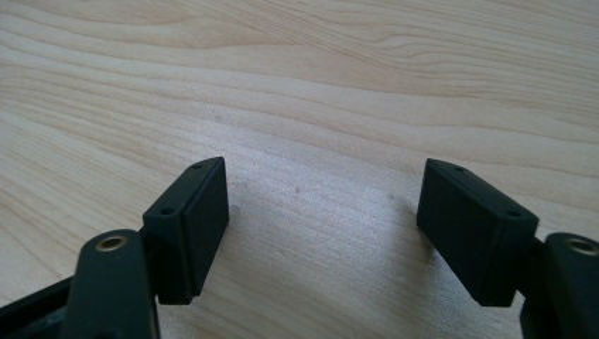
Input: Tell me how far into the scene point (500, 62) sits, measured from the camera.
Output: 140 mm
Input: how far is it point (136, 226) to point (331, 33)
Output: 121 mm
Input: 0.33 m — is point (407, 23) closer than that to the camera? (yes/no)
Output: yes
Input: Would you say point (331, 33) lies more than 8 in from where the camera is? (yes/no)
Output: no
